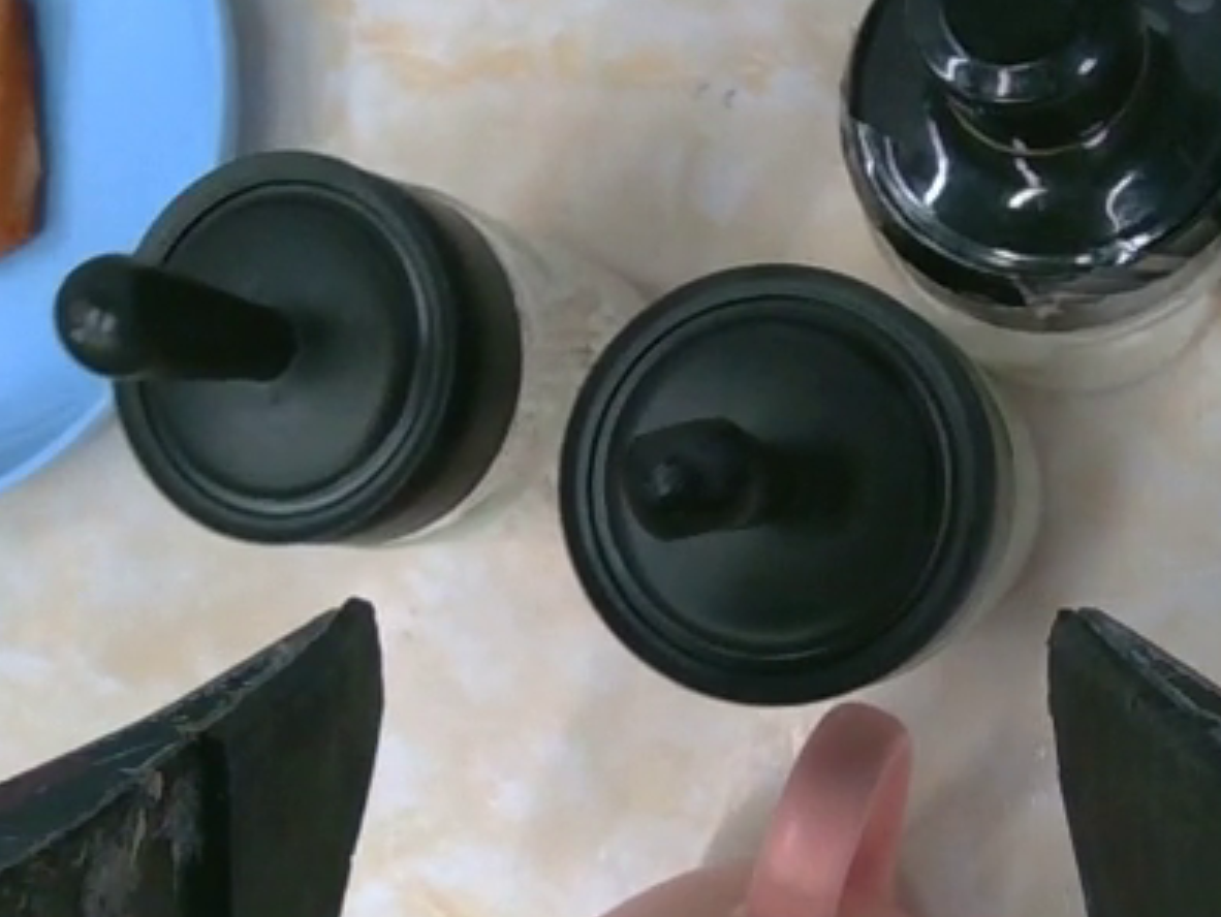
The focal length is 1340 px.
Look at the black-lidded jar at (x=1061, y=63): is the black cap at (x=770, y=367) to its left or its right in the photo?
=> left
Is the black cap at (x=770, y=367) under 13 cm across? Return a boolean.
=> true
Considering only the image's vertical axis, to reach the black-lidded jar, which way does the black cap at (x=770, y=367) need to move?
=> up
